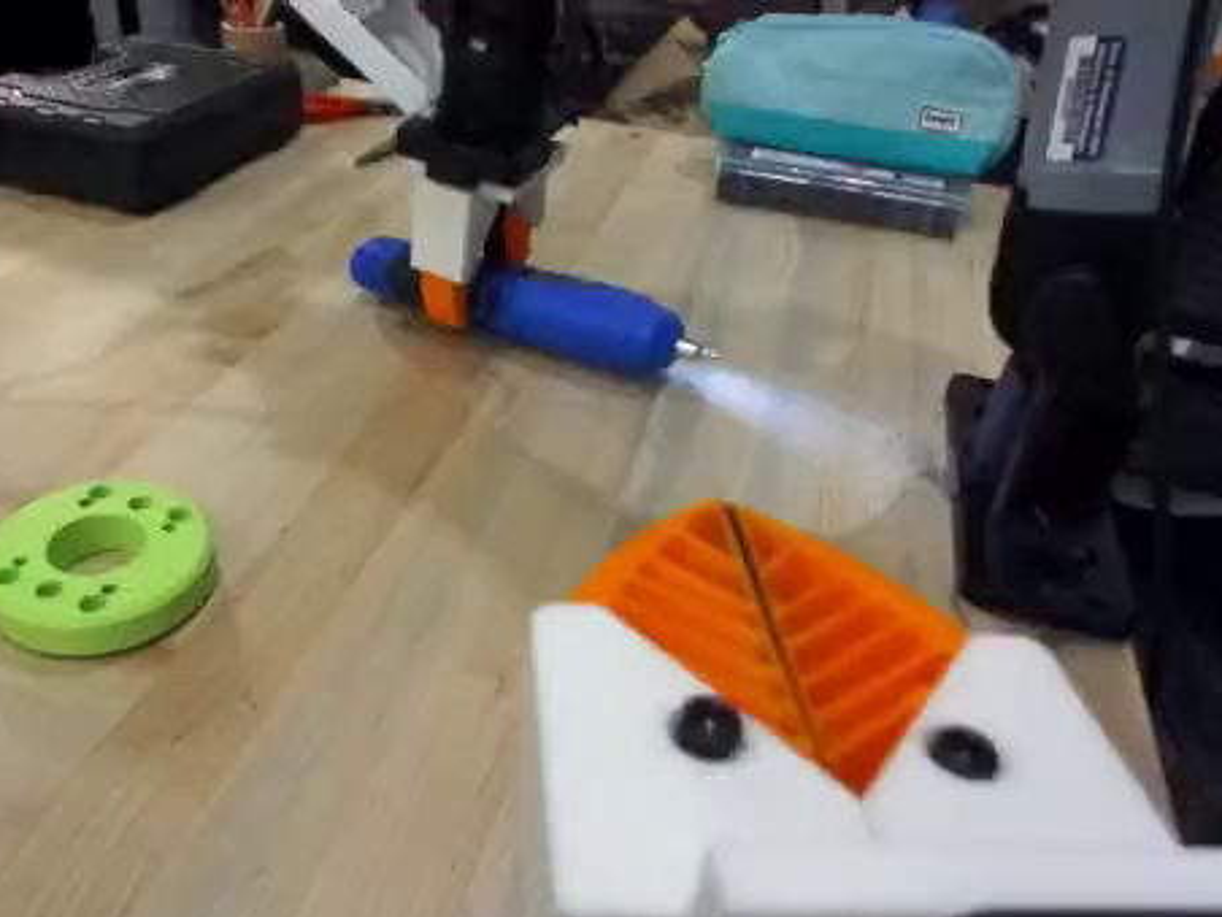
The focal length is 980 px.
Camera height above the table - 11 in
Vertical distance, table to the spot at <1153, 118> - 7 in
